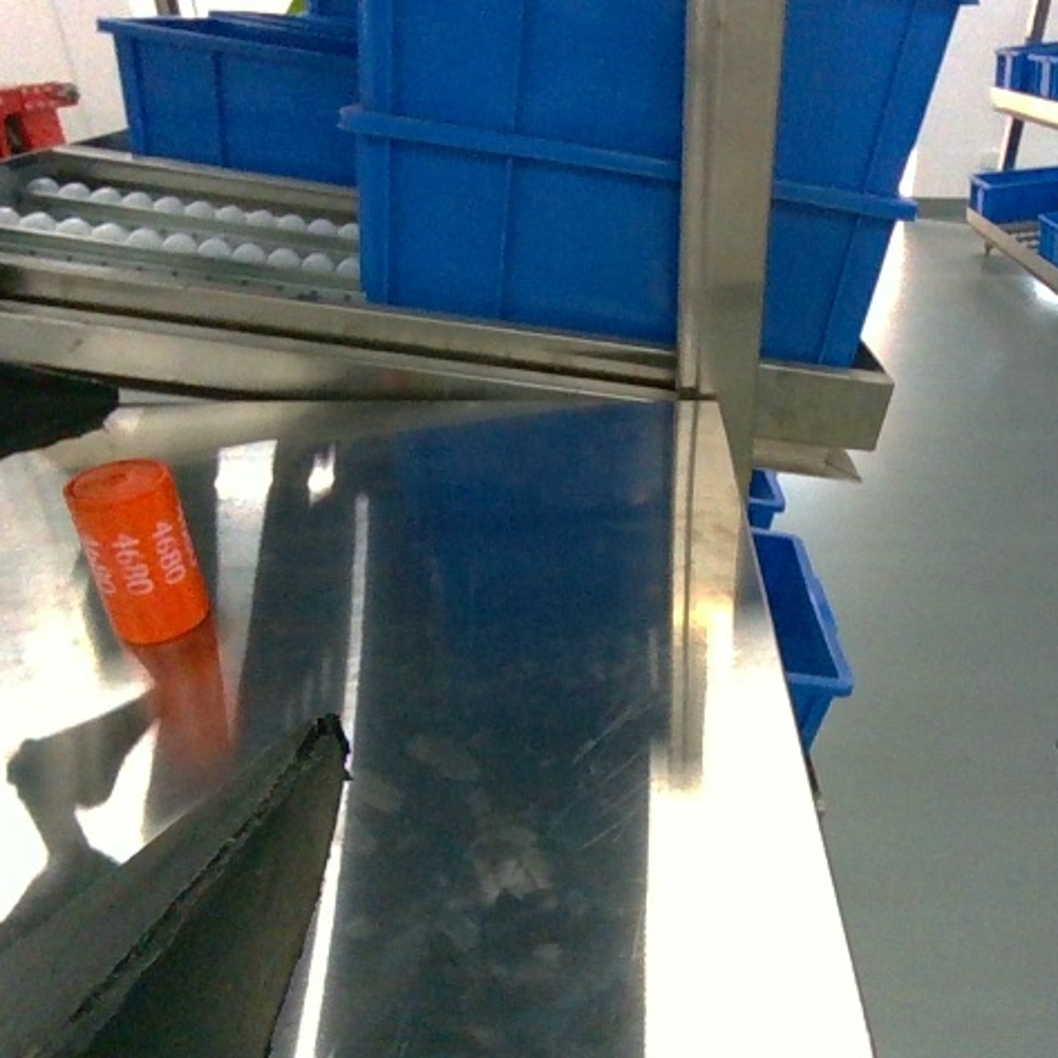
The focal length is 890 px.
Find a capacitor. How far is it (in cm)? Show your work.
Pixel: (142, 551)
Edge pixels: (111, 464), (170, 640)
Size in the image = √((170 − 111)² + (640 − 464)²) = 186 px
True size ≈ 9.3 cm
Depth = focal length × true size / size in the image = 890 × 9.3 / 186 = 44.5 cm
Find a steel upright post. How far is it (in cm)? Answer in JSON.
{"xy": [732, 186], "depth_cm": 65.8}
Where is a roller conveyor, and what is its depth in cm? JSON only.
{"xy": [159, 220], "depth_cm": 102.7}
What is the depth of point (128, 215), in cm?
101.0
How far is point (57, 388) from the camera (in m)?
0.379
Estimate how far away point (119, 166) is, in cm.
111.8
